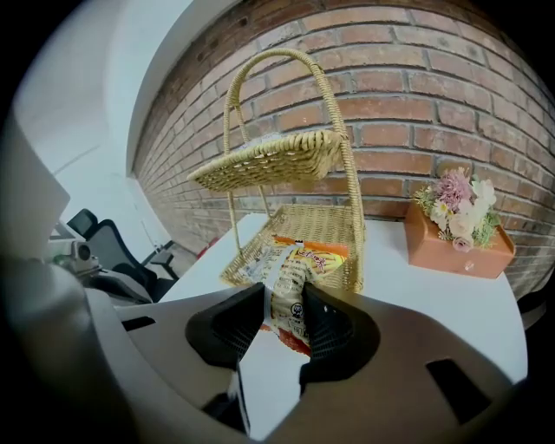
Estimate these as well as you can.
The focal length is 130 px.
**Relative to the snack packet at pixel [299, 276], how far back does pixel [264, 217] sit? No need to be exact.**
374 mm

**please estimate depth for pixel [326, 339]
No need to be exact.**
64 mm

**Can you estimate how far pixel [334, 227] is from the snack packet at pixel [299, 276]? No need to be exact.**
231 mm

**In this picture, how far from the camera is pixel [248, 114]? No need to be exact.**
299 mm

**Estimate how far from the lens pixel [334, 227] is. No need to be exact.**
298 mm

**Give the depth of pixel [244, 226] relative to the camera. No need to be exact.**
446 mm

